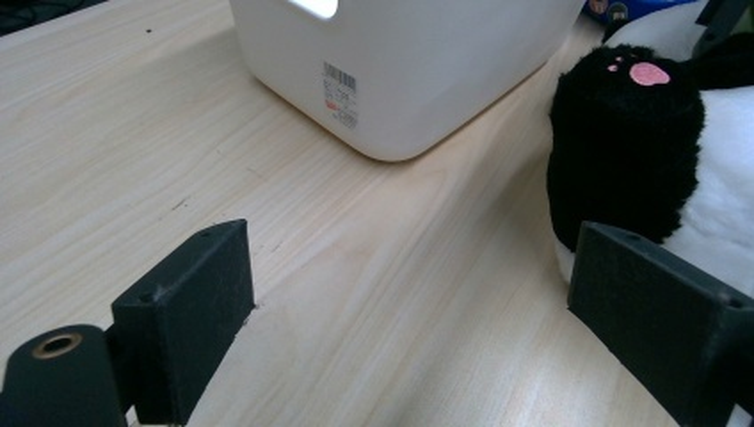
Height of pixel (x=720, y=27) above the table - 10.6cm
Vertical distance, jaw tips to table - 8.7cm
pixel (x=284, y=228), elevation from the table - 0.0cm
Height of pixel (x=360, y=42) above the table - 8.4cm
